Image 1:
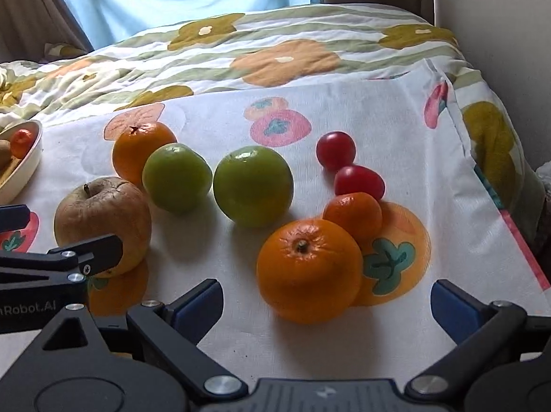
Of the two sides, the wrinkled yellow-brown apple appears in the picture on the left.
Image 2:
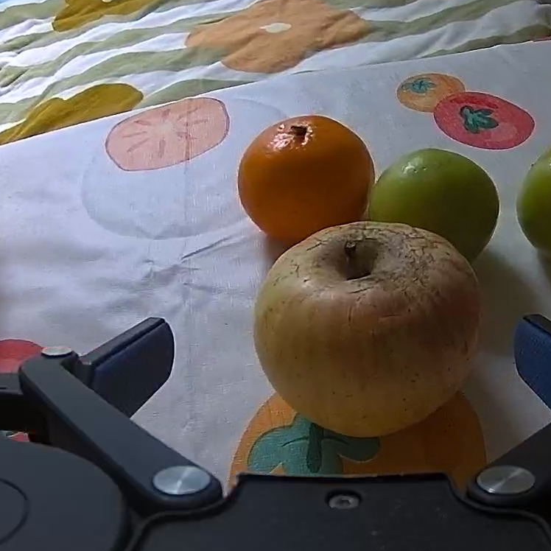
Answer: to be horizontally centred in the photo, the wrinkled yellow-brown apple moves left.
